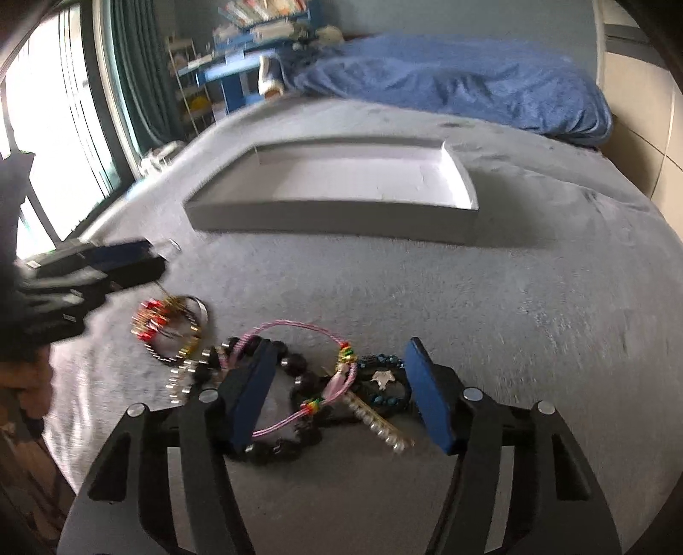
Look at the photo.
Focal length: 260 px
> Next: the point at 302,227 or the point at 344,311, which is closer to the camera? Reply in plain English.
The point at 344,311 is closer.
> What's the distance between the point at 344,311 and the point at 302,227? Report lengths in mm. Reply in plain English.
I get 97 millimetres.
> Looking at this photo, what's the depth of the point at 267,68? Report lengths in mm. Reply in plain English.
It's 762 millimetres away.
> Distance, the point at 256,326 to the point at 267,68? Report lengths in mm. Reply in plain English.
About 1076 millimetres apart.
> What's the distance to the point at 256,326 from the camera position? Report lengths in mm. Reply in plain English.
Approximately 172 millimetres.
> Estimate the real-world distance between the point at 252,240 and the point at 217,138. Report lengths in mm. Reply in plain English.
That's roughly 475 millimetres.
> If I'm looking through this camera, how far away is the point at 217,138? Report lengths in mm. Reply in plain English.
Maybe 530 millimetres.
